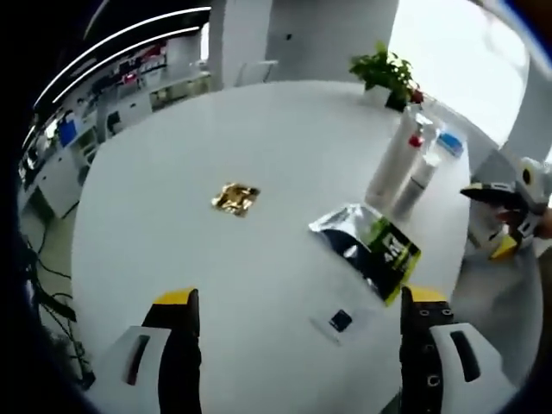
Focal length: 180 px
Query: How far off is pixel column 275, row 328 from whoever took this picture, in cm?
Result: 17.5
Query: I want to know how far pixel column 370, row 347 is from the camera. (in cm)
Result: 16.1
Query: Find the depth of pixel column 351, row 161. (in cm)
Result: 39.0
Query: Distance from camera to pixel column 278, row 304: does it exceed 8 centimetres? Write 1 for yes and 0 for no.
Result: 1
